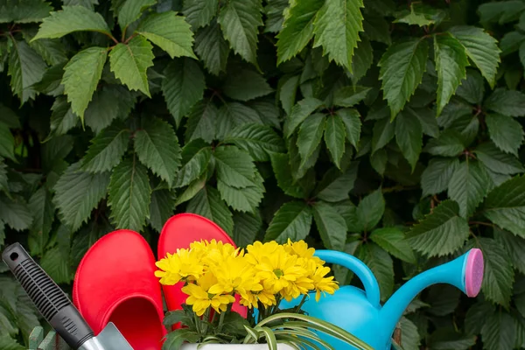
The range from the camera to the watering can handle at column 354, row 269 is 1.14 m.
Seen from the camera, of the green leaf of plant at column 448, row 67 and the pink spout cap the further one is the green leaf of plant.
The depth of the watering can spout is 1.04 m.
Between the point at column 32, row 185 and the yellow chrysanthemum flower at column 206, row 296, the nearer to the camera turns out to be the yellow chrysanthemum flower at column 206, row 296.
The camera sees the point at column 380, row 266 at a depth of 1.55 m.
